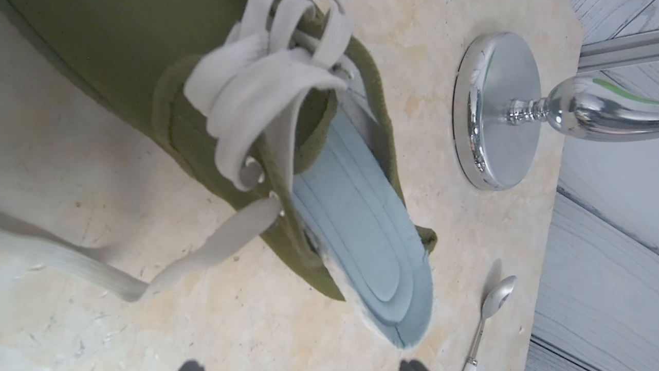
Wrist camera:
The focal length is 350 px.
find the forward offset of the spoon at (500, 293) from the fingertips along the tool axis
Around 0.219 m.
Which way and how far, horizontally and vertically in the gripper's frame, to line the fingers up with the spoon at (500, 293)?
0.229 m right; 0.191 m down.
